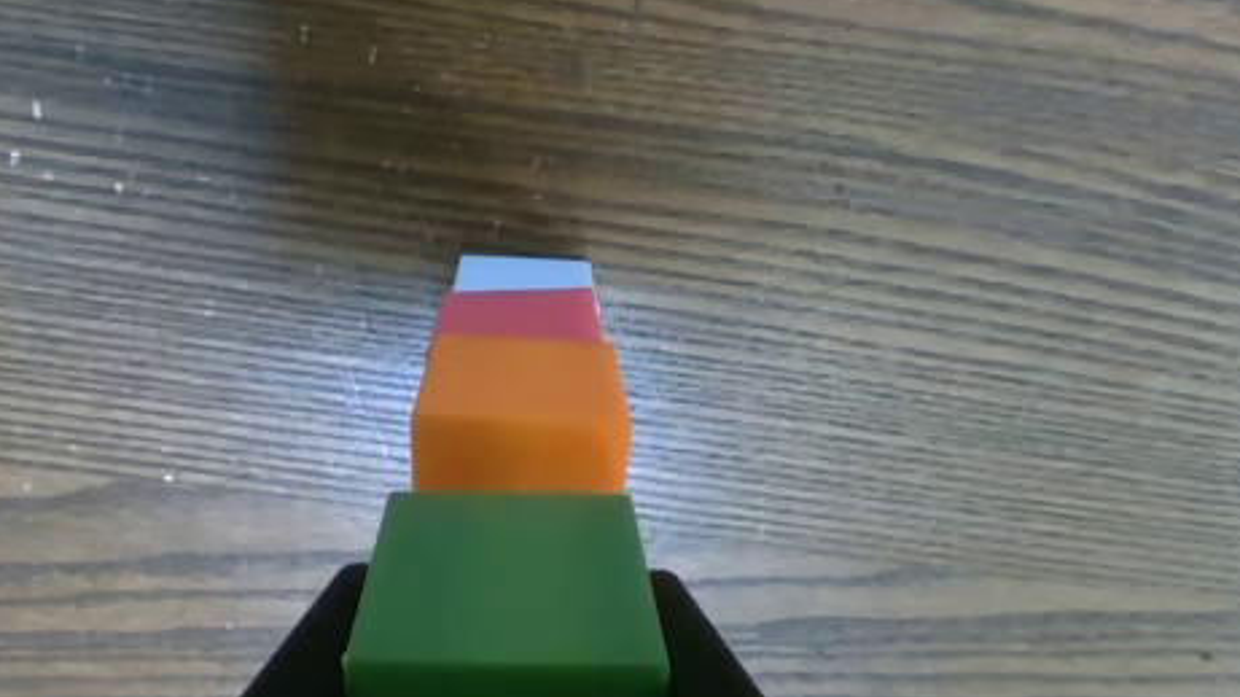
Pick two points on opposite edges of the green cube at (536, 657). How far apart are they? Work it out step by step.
Physical span ≈ 2.8 cm
Opposite edges: (348, 657), (665, 657)
Span in pixels = 665 - 348 = 317 px
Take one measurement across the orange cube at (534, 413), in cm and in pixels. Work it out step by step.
Physical span ≈ 2.9 cm
Opposite edges: (415, 413), (628, 413)
Span in pixels = 628 - 415 = 213 px
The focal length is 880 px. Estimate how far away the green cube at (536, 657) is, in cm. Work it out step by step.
Depth = focal length × physical span / span in pixels = 880 × 2.8 / 317 = 7.8 cm
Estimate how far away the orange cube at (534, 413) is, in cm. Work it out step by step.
Depth = focal length × physical span / span in pixels = 880 × 2.9 / 213 = 12.0 cm
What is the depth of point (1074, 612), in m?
0.203
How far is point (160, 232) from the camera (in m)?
0.175
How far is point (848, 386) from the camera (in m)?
0.184
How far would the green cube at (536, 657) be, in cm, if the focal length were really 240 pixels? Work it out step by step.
Depth = focal length × physical span / span in pixels = 240 × 2.8 / 317 = 2.1 cm
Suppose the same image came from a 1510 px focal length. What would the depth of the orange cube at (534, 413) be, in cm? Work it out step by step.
Depth = focal length × physical span / span in pixels = 1510 × 2.9 / 213 = 20.6 cm
